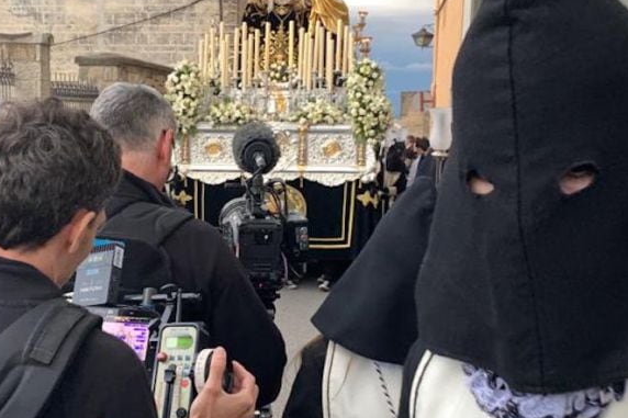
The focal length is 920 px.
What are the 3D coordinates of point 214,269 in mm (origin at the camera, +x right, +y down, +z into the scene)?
(-296, 179, 2711)

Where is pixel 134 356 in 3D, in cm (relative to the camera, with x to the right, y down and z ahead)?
(-32, 27, 162)

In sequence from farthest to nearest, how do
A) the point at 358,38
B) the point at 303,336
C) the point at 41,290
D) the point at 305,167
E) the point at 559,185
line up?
1. the point at 358,38
2. the point at 305,167
3. the point at 303,336
4. the point at 41,290
5. the point at 559,185

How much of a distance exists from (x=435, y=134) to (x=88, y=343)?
2345 millimetres

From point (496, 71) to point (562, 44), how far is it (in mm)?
95

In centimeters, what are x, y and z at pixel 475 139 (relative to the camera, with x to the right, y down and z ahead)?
(24, -10, 140)

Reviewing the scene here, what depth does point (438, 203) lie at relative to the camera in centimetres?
158

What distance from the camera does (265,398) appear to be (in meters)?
2.76

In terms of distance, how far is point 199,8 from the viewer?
71.2 ft

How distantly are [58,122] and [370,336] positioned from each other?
901 mm

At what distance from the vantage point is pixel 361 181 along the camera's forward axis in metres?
10.8

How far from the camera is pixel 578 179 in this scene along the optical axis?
1345mm

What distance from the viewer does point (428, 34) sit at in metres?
22.4

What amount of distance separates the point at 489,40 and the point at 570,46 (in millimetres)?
123

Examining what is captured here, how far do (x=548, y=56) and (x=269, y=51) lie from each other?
11381 mm

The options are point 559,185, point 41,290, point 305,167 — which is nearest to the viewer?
point 559,185

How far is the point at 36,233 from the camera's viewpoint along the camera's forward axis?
5.43 feet

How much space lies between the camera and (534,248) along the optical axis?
52.4 inches

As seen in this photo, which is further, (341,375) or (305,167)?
(305,167)

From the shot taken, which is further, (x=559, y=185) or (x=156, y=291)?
(x=156, y=291)

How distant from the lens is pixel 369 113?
10677 millimetres

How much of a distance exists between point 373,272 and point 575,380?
0.96 m

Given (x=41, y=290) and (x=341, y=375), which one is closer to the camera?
(x=41, y=290)
